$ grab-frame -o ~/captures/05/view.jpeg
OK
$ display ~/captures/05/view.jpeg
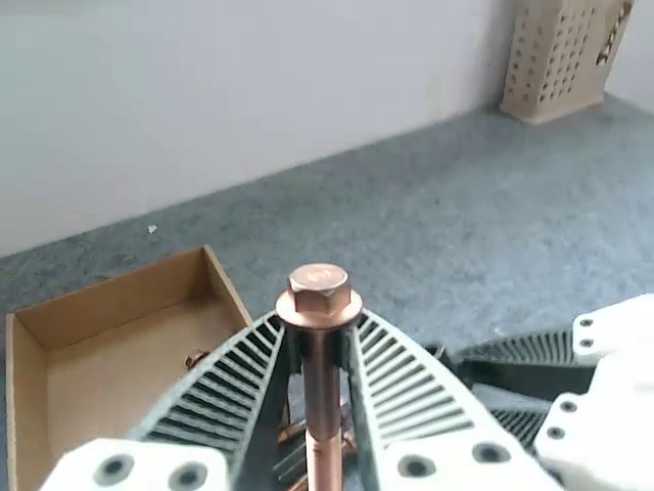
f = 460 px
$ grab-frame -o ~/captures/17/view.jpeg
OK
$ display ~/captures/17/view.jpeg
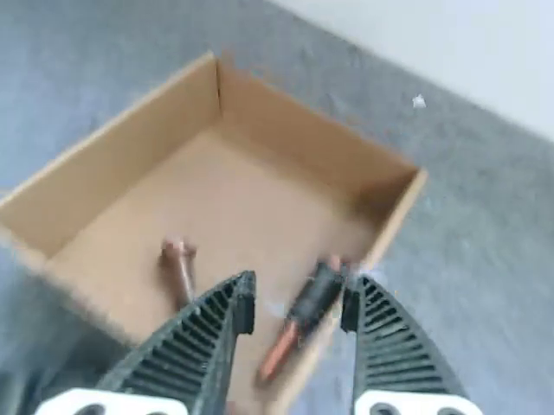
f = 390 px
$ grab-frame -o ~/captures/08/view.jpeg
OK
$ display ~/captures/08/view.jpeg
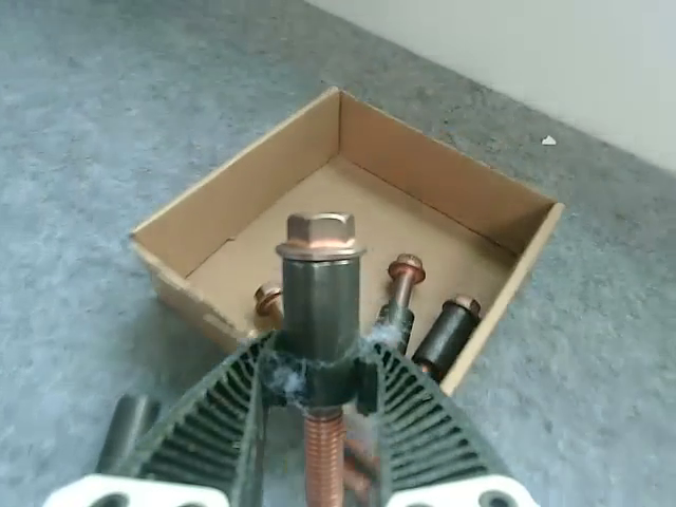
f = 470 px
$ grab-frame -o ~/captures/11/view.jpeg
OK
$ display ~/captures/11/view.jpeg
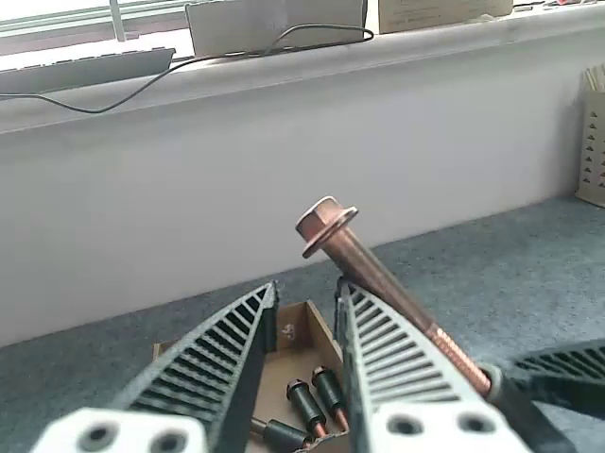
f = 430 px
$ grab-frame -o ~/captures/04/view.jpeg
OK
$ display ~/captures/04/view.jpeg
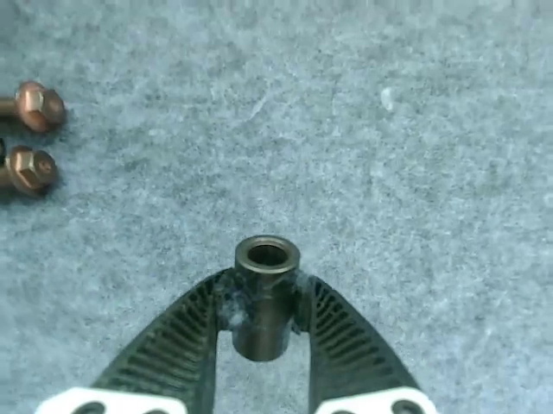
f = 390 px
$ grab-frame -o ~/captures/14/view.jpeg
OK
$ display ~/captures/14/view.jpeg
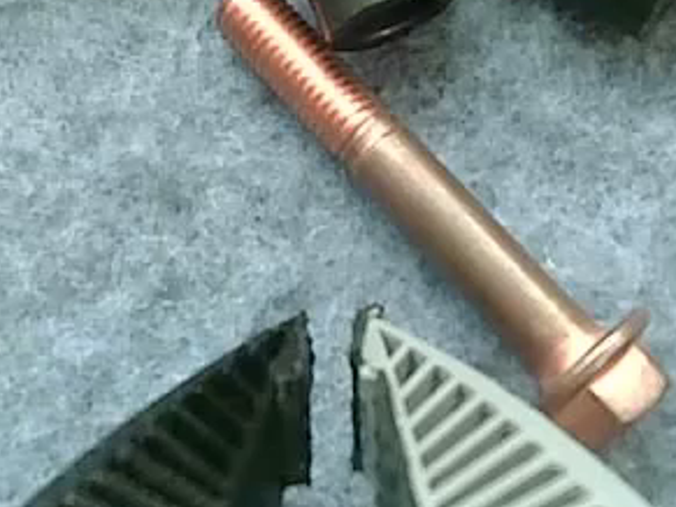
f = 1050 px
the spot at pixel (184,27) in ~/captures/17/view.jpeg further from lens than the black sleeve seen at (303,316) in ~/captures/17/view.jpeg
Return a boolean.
true
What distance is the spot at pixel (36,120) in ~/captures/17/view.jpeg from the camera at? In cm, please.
about 26.5 centimetres
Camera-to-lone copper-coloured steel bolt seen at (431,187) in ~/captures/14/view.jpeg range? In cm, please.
about 12.9 centimetres
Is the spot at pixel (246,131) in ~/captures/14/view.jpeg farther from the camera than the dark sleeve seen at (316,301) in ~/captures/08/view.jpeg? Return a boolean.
true
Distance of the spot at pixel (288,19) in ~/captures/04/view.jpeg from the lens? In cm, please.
about 16.4 centimetres
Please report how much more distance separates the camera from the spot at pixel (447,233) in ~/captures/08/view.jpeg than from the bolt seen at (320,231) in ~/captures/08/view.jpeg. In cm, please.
about 19.4 centimetres
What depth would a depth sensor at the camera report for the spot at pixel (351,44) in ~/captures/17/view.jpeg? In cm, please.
about 34.8 centimetres
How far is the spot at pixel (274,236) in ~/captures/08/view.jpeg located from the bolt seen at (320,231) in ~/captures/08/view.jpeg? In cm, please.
about 18.9 centimetres
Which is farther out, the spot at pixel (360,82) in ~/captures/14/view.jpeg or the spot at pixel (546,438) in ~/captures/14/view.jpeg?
the spot at pixel (360,82) in ~/captures/14/view.jpeg
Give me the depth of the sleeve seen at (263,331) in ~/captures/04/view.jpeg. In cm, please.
about 11.0 centimetres
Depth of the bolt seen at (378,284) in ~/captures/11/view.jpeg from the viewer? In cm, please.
about 12.0 centimetres
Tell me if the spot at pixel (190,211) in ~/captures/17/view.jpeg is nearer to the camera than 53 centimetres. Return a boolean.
true
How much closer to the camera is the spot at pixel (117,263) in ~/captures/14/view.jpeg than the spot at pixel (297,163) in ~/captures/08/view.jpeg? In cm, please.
14.8 centimetres
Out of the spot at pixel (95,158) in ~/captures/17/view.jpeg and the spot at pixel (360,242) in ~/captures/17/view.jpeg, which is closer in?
the spot at pixel (95,158) in ~/captures/17/view.jpeg
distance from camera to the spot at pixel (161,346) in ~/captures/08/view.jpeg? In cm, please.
about 23.6 centimetres
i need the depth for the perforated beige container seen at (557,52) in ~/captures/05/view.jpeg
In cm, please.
about 54.5 centimetres
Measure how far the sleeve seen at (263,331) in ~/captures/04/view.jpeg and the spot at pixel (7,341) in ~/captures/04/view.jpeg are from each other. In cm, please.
about 13.1 centimetres
